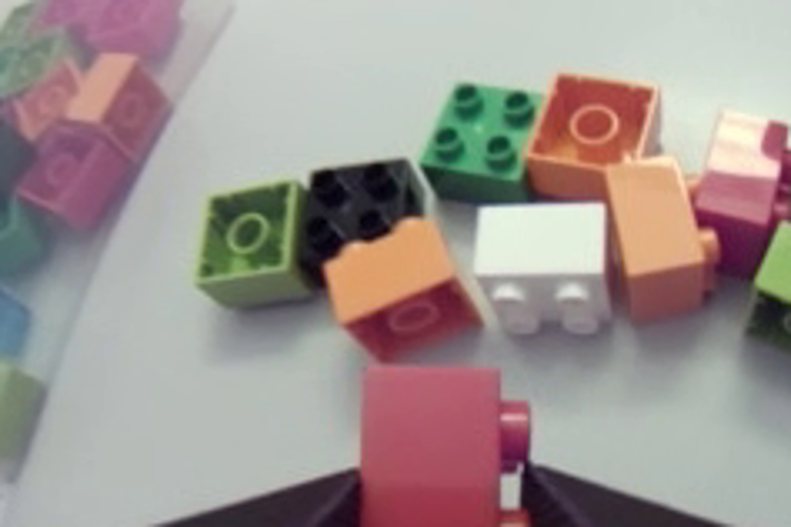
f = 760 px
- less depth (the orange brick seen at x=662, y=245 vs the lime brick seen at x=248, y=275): The orange brick.
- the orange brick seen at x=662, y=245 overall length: 4 cm.
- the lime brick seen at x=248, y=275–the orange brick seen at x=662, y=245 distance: 11 cm.
